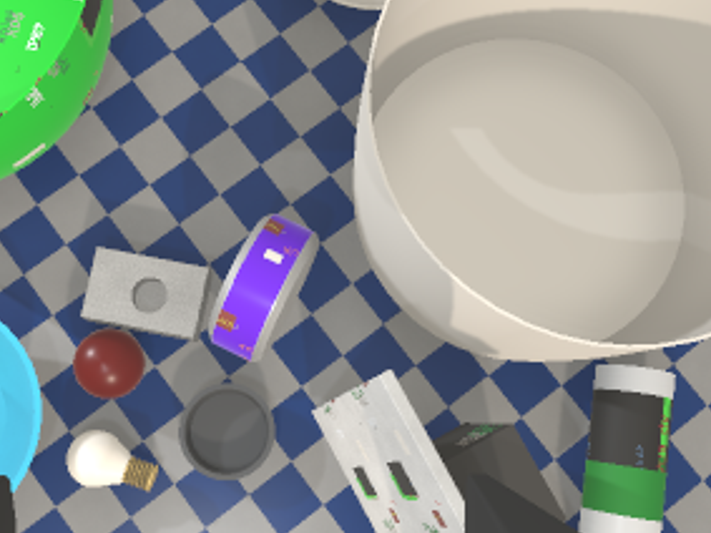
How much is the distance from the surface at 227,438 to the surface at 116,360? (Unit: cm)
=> 9
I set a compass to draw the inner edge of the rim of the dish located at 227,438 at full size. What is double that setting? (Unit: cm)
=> 5
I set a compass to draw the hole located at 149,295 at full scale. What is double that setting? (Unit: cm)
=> 2
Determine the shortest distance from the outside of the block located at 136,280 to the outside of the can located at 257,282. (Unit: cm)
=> 1
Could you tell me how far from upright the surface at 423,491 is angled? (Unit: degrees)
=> 11
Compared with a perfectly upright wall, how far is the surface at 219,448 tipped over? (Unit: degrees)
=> 90
